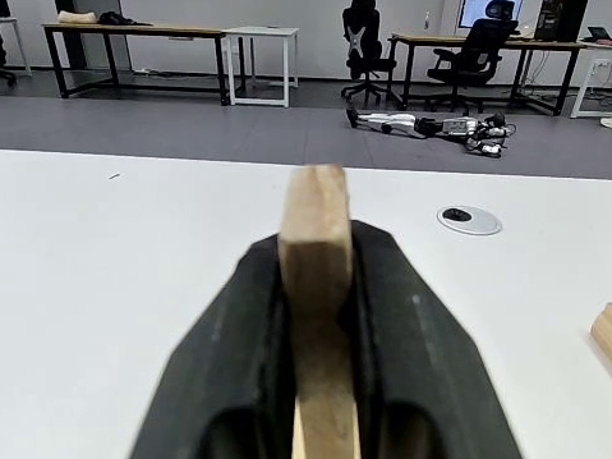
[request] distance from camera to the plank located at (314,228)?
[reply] About 2.7 inches.
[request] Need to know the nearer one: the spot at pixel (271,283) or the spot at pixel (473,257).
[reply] The spot at pixel (271,283).
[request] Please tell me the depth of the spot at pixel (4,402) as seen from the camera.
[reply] About 7.9 inches.
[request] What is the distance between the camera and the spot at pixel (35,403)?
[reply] About 8.0 inches.
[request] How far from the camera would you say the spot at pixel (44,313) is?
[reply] About 10.2 inches.
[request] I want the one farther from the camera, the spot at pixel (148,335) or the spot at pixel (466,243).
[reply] The spot at pixel (466,243).
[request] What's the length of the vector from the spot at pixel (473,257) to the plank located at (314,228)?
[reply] About 12.5 inches.
